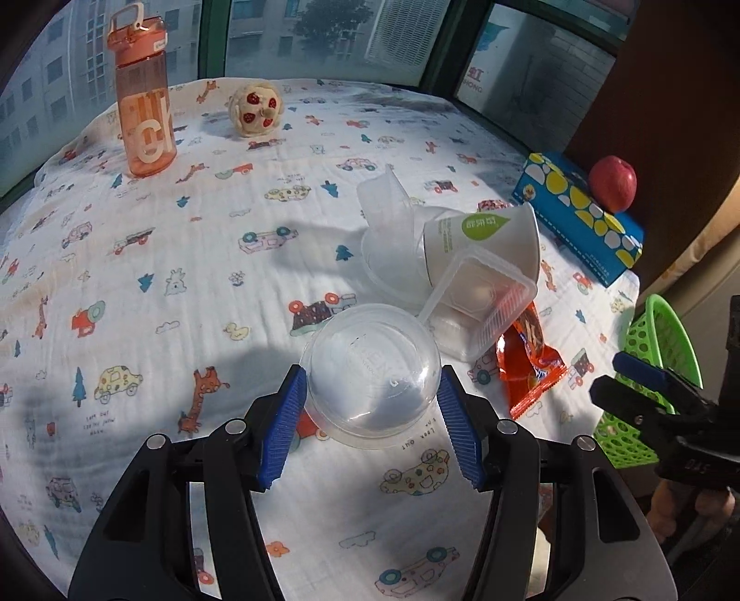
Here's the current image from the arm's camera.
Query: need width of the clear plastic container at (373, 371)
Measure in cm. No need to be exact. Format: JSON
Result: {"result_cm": 6}
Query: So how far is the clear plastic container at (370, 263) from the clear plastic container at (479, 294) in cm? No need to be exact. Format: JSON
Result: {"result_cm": 10}
